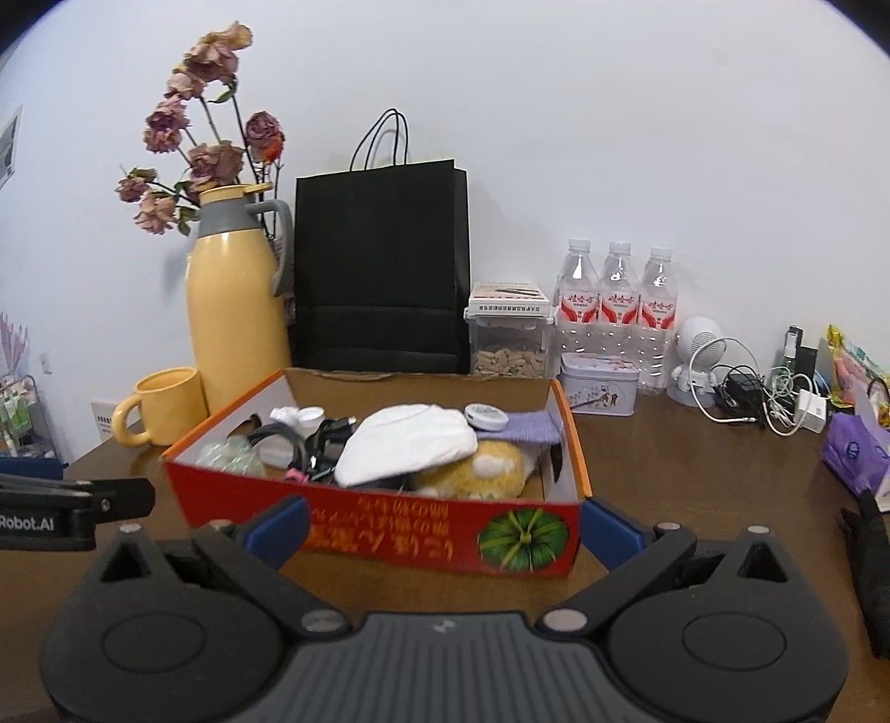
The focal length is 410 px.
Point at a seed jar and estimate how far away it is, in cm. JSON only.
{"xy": [509, 345], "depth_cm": 52.5}
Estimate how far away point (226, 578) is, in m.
0.066
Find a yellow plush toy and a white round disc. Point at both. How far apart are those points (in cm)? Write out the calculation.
Yellow plush toy: pixel (479, 473), depth ≈ 31.3 cm
White round disc: pixel (487, 415), depth ≈ 36.1 cm
Gap across the image ≈ 4.5 cm
Depth gap = 36.1 - 31.3 = 4.8 cm
Straight-line distance = sqrt(gap across the image^2 + depth gap^2) = sqrt(4.5^2 + 4.8^2) = 6.6 cm
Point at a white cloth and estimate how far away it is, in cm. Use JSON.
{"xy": [412, 445], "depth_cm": 31.5}
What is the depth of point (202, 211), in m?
0.429
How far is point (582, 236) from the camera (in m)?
0.565
